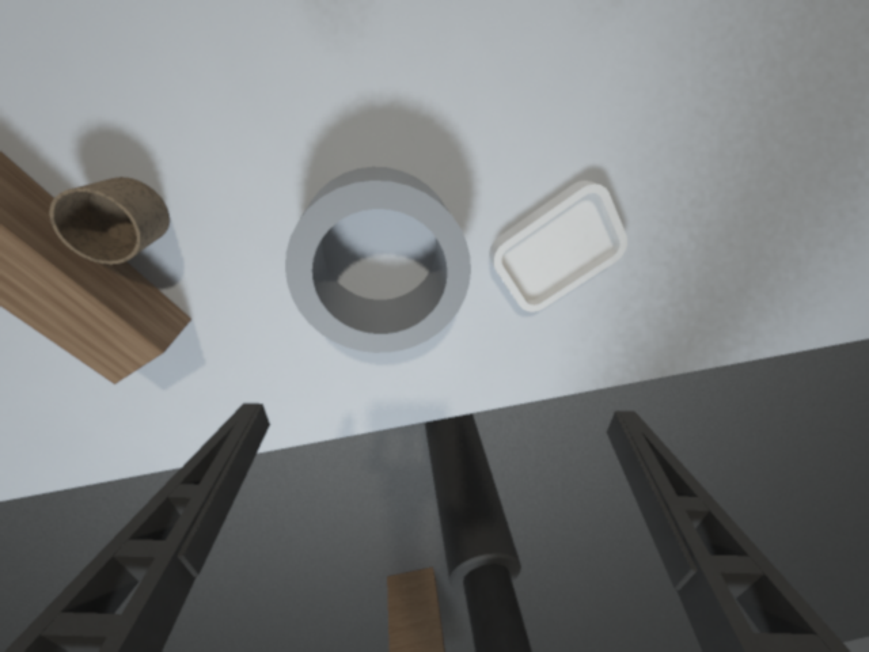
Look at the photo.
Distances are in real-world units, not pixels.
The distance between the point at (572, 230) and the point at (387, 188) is 14 centimeters.
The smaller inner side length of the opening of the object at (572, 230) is 5 centimeters.
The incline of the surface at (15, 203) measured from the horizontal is 90 deg.
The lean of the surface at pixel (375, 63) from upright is 90 deg.
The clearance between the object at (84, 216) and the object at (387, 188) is 7 centimeters.
